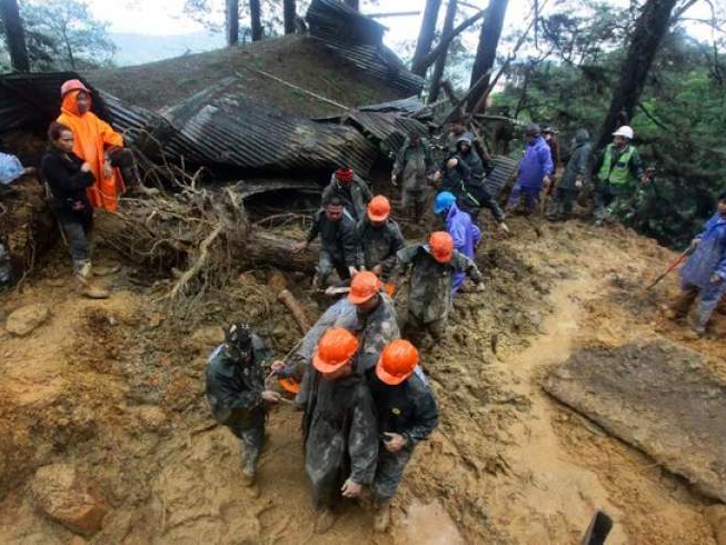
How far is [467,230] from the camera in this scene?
5.28 meters

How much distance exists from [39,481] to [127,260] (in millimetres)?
2370

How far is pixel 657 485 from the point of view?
12.3ft

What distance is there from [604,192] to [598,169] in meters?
0.50

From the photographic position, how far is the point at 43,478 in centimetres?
341

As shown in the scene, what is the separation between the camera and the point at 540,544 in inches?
134

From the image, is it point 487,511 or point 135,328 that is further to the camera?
point 135,328

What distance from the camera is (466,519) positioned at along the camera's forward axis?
11.8ft

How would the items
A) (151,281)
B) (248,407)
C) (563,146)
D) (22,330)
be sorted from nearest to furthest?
(248,407) → (22,330) → (151,281) → (563,146)

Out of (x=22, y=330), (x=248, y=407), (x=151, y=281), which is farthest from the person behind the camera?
(x=151, y=281)

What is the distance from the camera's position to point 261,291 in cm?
525

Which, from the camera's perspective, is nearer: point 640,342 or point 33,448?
point 33,448

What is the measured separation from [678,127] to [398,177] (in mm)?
6957

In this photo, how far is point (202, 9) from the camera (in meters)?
19.2

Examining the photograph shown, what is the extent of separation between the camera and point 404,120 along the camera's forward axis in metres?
8.83

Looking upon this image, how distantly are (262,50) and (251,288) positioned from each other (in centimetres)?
759

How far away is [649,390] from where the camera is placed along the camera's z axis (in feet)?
14.5

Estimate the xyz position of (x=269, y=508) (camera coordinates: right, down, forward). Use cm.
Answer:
(-75, 189, 365)

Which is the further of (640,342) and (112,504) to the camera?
(640,342)

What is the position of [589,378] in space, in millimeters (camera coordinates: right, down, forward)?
(2288, 1073, 4688)

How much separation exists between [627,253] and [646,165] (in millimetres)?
4307

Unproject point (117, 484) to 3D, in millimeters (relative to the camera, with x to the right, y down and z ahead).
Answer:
(-1956, 1684, 3614)

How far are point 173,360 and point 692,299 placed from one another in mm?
5711
